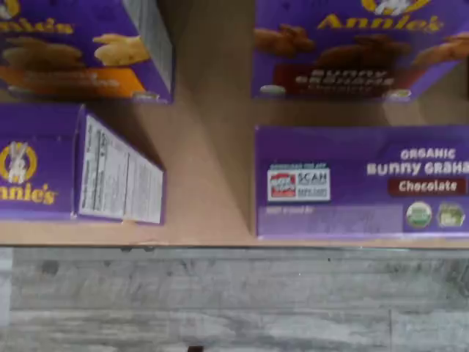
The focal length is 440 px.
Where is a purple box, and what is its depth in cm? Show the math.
Location: (67, 169)
Opposite edges: (80, 218), (83, 106)
Apparent size = sqrt((83 - 80)**2 + (218 - 106)**2) = 112 px
Physical size ~ 4.6 cm
Distance = focal length * physical size / apparent size = 440 * 4.6 / 112 = 18.1 cm
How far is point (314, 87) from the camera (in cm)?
34.8
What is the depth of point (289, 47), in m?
0.278
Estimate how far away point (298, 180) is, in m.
0.175
